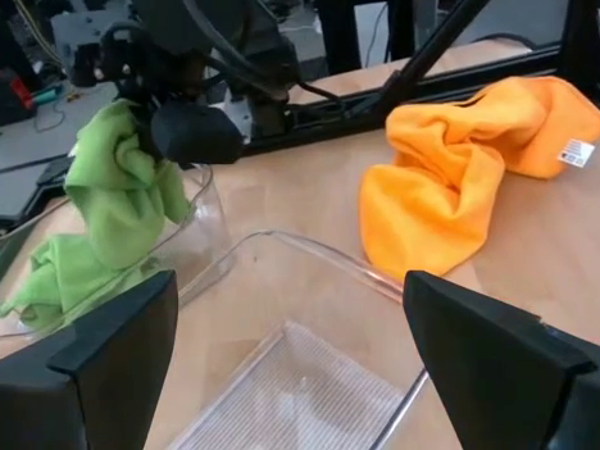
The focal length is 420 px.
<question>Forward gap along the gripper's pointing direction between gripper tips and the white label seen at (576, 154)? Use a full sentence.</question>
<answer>In the gripper's forward direction, the gap from the tips to the white label seen at (576, 154) measures 27.4 centimetres.</answer>
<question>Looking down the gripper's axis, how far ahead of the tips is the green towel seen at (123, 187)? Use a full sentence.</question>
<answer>The fingertips would draw even with the green towel seen at (123, 187) after a forward move of 24.1 centimetres.</answer>
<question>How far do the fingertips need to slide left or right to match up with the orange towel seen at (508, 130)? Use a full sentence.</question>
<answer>For the fingers to line up with the orange towel seen at (508, 130), the hand should shift 22.1 centimetres to the right.</answer>
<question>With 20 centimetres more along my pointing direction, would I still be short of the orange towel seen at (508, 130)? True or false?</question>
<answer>True.</answer>
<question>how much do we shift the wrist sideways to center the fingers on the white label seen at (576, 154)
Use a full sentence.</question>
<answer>To line the gripper up with the white label seen at (576, 154), it needs to move 28.0 centimetres to the right.</answer>
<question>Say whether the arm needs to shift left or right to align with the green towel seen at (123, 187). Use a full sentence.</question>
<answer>With the gripper as reference, the green towel seen at (123, 187) sits to the left.</answer>
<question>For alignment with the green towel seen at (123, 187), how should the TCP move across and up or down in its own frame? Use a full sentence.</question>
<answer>Aligning the claw with the green towel seen at (123, 187) in the gripper's own frame takes 12.0 centimetres to the left and 3.4 centimetres down.</answer>
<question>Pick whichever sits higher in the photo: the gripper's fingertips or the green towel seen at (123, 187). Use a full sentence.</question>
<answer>The green towel seen at (123, 187) is higher in the photo.</answer>
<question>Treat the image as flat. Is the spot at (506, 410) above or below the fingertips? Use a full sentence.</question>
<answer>In the image, the spot at (506, 410) is below the fingertips.</answer>
